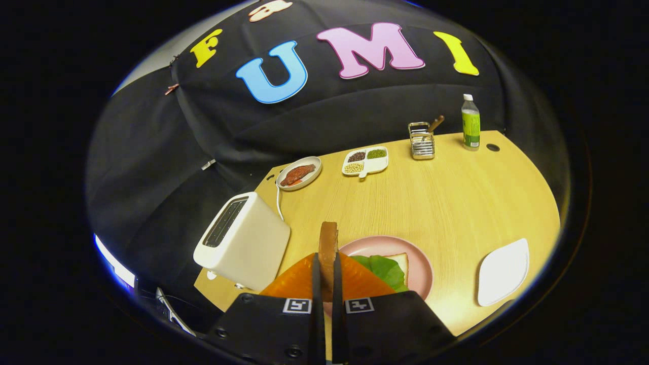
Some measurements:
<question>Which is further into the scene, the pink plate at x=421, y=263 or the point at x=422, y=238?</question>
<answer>The point at x=422, y=238</answer>
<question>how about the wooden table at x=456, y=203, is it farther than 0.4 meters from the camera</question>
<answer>Nope</answer>
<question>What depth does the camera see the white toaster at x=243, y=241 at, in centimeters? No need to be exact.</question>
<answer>25 centimeters</answer>
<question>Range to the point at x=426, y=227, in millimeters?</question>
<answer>273 millimeters</answer>
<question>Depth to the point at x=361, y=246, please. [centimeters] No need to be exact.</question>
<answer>28 centimeters</answer>
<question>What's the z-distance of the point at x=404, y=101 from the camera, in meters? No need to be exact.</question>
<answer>0.50 meters</answer>
